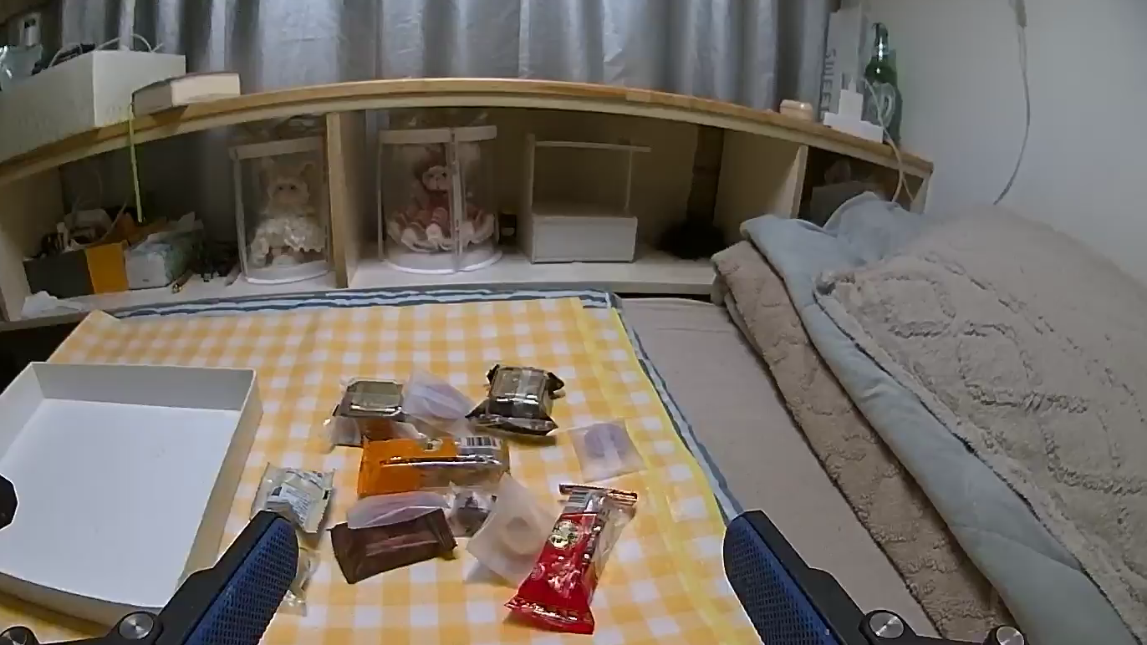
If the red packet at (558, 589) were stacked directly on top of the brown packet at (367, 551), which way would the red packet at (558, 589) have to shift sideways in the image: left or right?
left
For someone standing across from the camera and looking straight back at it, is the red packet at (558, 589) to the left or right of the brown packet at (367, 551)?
left
